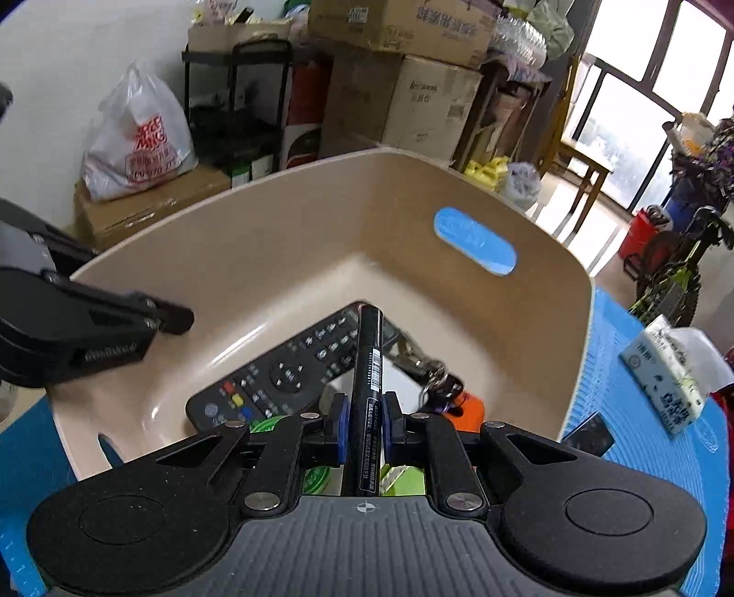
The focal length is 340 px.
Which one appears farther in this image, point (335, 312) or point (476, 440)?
point (335, 312)

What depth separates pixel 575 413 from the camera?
273mm

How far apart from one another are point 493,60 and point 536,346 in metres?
1.02

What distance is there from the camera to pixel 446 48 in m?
0.67

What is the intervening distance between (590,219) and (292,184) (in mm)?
2427

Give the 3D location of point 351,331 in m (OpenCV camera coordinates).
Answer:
(-0.010, 0.006, 0.257)

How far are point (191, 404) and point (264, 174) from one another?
95.8cm

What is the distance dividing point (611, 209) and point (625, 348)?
274.6 centimetres

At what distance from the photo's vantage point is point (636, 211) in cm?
210.5

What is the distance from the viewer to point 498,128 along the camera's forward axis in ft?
4.08

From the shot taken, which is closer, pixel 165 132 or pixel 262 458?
pixel 262 458

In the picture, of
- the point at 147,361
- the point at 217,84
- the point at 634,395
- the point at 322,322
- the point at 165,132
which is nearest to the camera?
the point at 147,361

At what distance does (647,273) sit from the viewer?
2.417 feet

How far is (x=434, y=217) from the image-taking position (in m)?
0.29

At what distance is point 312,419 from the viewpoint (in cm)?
9.7

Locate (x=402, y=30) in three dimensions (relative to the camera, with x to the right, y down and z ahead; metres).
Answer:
(0.084, -0.651, 0.553)

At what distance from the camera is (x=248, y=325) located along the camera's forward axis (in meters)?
0.25

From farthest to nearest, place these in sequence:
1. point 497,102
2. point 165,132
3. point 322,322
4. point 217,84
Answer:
point 497,102
point 217,84
point 165,132
point 322,322

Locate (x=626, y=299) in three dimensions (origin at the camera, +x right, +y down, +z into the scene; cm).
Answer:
(134.2, -12.2, 138.6)

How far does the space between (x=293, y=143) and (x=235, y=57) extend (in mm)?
368

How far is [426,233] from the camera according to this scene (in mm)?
298

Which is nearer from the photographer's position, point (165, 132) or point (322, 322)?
point (322, 322)

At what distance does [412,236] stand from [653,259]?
61.79 inches
